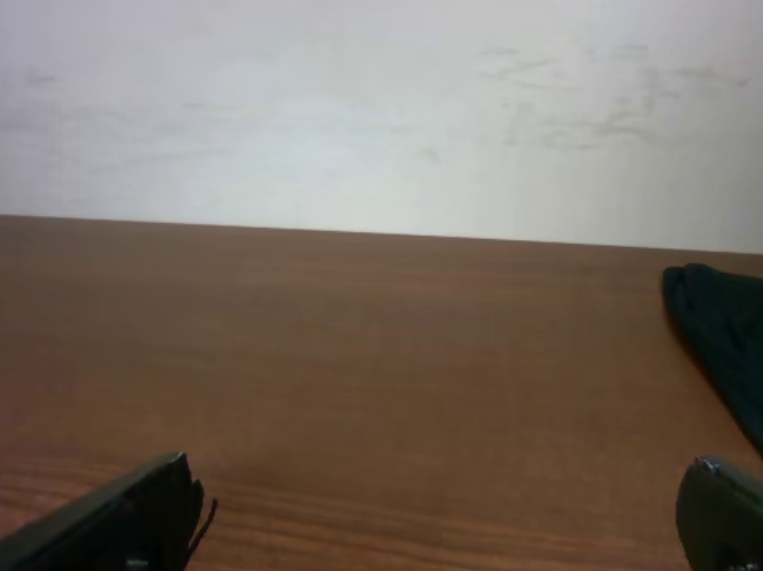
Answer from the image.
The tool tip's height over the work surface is 176 mm.
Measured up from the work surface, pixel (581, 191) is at 64 mm.
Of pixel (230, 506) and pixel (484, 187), pixel (484, 187) is higher.
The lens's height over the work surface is 252 mm.
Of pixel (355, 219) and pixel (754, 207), pixel (355, 219) is lower.
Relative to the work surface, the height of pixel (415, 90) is 167 mm.
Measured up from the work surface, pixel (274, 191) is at 49 mm.
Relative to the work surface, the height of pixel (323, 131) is 122 mm.
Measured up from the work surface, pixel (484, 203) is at 44 mm.
